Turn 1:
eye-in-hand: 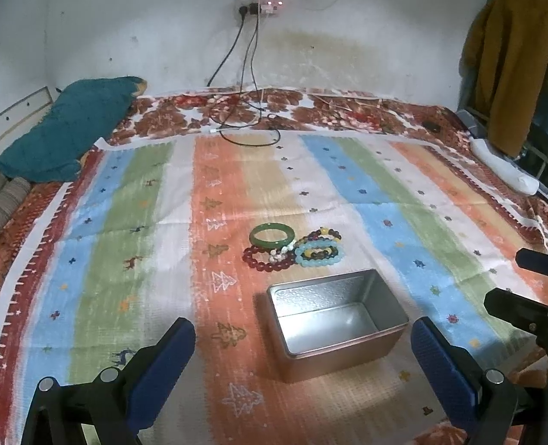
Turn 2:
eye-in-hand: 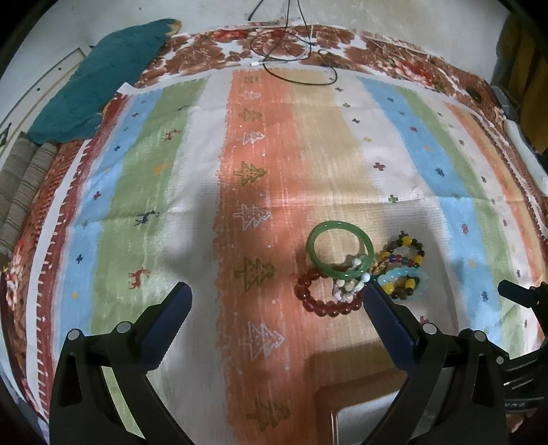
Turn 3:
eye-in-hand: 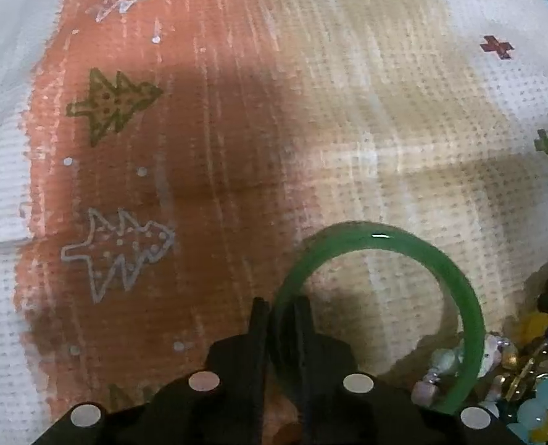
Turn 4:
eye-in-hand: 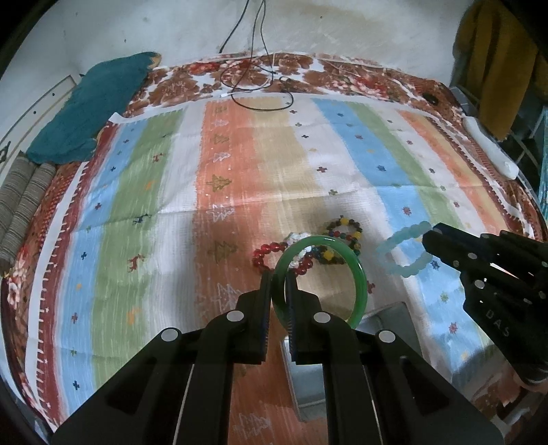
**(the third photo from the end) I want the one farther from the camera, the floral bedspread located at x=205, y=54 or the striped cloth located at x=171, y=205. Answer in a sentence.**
The floral bedspread is more distant.

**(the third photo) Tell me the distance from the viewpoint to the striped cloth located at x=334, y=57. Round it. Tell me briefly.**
Around 15 cm.

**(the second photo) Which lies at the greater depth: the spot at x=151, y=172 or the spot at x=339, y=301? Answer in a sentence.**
The spot at x=151, y=172 is farther.

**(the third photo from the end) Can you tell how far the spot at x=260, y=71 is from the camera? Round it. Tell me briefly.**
Somewhere near 41 cm.

